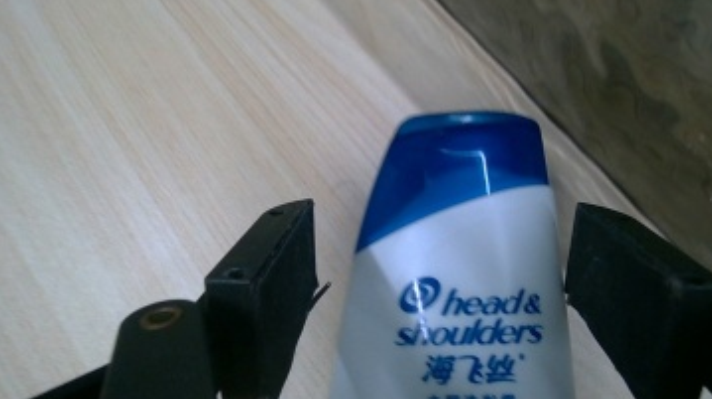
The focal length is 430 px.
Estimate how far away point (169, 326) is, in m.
0.062
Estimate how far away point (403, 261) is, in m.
0.101
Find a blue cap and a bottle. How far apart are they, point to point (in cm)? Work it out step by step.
Blue cap: pixel (463, 155), depth: about 10.7 cm
Bottle: pixel (455, 368), depth: about 9.3 cm
Offset in the image plane: about 4.8 cm
Depth offset = 10.7 - 9.3 = 1.4 cm
Total distance = sqrt(offset in the image plane^2 + depth offset^2) = sqrt(4.8^2 + 1.4^2) = 5.0 cm
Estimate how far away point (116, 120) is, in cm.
14.7
